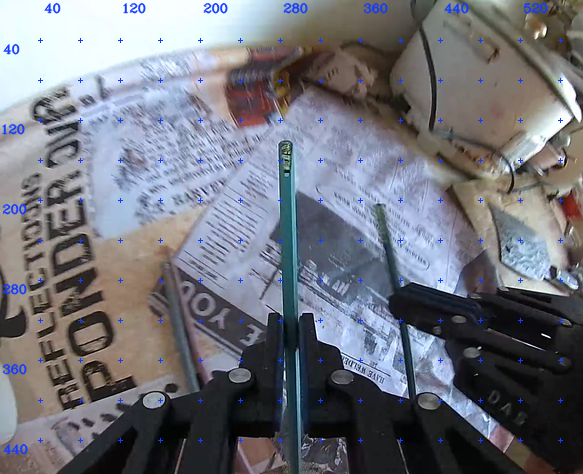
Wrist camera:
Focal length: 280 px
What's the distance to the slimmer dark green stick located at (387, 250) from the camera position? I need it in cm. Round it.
25 cm

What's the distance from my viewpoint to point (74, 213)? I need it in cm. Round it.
18 cm

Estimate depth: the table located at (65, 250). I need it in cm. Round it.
17 cm

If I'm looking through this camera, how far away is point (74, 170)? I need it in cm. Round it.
19 cm

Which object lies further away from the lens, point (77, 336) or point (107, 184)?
Point (107, 184)

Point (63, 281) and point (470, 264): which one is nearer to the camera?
Point (63, 281)

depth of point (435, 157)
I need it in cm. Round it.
34 cm

